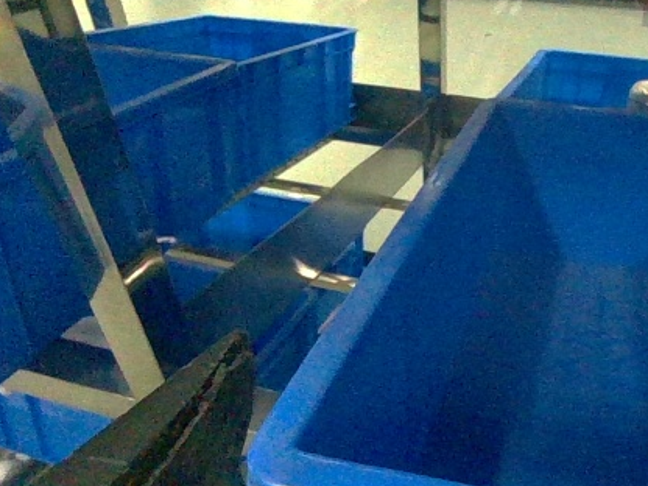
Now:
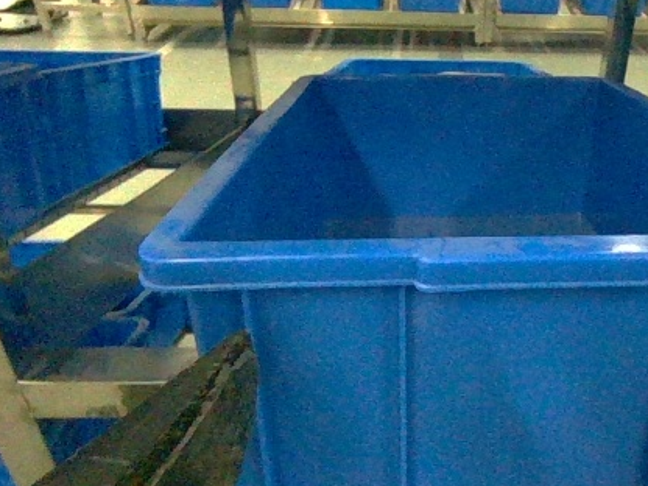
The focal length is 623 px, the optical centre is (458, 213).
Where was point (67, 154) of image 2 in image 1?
[258, 141]
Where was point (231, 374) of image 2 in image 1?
on the gripper
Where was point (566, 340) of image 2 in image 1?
out of view
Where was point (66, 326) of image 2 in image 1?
hidden
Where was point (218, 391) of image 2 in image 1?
on the gripper
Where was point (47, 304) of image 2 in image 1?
[210, 332]
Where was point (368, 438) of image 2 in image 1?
out of view
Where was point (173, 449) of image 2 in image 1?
on the gripper
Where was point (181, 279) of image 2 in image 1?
out of view
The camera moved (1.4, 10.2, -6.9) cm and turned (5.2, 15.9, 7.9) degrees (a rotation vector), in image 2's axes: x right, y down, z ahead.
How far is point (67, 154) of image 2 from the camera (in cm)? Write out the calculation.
In image 1: (258, 141)
Lens distortion: small
Corrected for the turn = (258, 141) rotated by (-5.2, -15.9, -7.9) degrees = (39, 237)
Shift in y = 237 − 154 = 83 px
Pixels from centre = 237 − 213 = 24 px
Depth = (focal length × move down − pixels from centre × move ahead) / shift = (623 × 10.2 − 24 × (-6.9)) / 83 = (6354.6 − (-165.6)) / 83 = 6520.2 / 83 = 78.6 cm
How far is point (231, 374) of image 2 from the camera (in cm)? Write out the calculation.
In image 1: it moves with the camera, so can't triangulate
Depth by eye ≈ 8.5 cm
